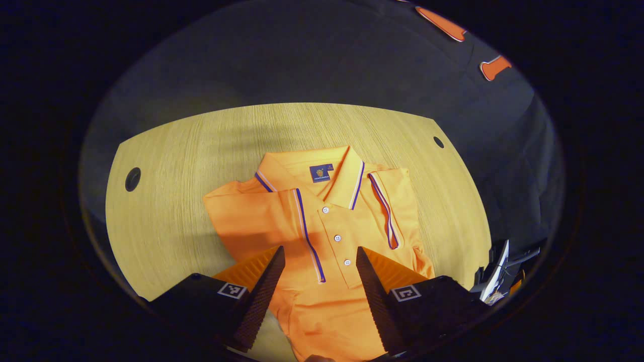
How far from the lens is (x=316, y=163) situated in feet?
0.87

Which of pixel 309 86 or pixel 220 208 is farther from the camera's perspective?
pixel 309 86

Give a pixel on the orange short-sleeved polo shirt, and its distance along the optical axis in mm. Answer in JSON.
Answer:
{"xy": [322, 236], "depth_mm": 215}

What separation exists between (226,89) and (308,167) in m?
0.25

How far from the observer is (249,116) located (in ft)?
0.91

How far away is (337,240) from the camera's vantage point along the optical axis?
21.5 centimetres

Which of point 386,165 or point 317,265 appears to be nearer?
point 317,265

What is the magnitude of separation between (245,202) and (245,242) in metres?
0.06

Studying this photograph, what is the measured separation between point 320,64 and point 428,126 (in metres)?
0.43

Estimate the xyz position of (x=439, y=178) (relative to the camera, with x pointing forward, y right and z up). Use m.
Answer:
(0.336, 0.307, 0.019)

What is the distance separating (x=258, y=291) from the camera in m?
0.07

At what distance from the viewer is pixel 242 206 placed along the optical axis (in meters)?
0.21

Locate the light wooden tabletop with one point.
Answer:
[166,201]

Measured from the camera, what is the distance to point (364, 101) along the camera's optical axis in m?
0.36

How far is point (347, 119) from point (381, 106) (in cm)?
14.5

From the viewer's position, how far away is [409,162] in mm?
324

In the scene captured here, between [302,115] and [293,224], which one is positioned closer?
[293,224]

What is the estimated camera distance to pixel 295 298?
168mm

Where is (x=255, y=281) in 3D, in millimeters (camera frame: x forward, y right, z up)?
(80, -43, -72)
